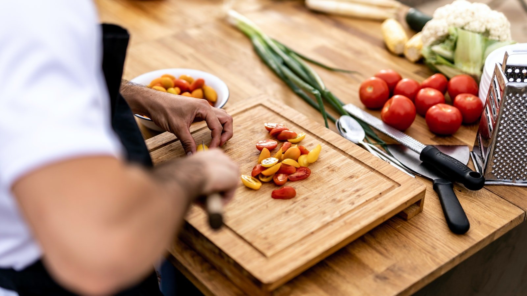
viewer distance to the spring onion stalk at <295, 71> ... 144.0cm.
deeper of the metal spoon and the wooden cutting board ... The metal spoon.
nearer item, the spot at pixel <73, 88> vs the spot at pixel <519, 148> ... The spot at pixel <73, 88>.
